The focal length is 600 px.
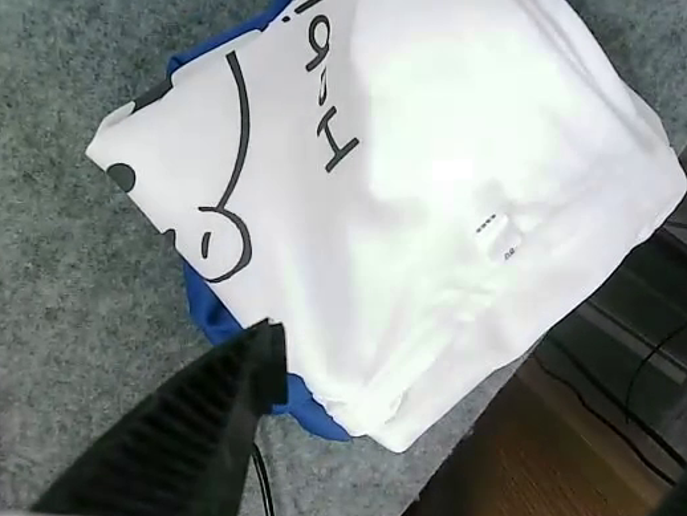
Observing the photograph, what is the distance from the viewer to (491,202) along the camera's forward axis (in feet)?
0.671

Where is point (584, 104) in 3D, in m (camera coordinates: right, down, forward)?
(0.078, -0.050, 0.200)

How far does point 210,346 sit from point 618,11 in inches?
8.37

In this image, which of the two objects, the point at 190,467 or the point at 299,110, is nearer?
the point at 190,467

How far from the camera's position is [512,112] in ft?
0.651

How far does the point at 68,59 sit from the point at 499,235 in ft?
0.574

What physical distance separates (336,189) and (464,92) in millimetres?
51

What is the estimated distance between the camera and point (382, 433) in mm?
222

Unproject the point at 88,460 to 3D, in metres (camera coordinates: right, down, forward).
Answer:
(-0.038, 0.030, 0.089)

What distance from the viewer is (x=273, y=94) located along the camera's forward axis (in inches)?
7.50

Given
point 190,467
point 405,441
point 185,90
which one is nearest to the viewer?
point 190,467

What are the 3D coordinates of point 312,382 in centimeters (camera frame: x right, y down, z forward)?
(-1.1, 4.4, 21.1)

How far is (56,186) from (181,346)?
0.083 m

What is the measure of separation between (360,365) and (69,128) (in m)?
0.147

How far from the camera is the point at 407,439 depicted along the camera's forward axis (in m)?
0.225

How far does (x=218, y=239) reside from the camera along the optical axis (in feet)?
0.638

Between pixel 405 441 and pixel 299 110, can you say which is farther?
pixel 405 441

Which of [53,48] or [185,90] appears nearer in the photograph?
[185,90]

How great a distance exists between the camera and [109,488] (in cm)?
8.4

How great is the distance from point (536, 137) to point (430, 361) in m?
0.085

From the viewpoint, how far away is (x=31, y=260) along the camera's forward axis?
0.806 ft

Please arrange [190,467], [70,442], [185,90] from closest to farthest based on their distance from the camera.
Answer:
1. [190,467]
2. [185,90]
3. [70,442]

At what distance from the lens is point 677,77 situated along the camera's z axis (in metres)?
0.246
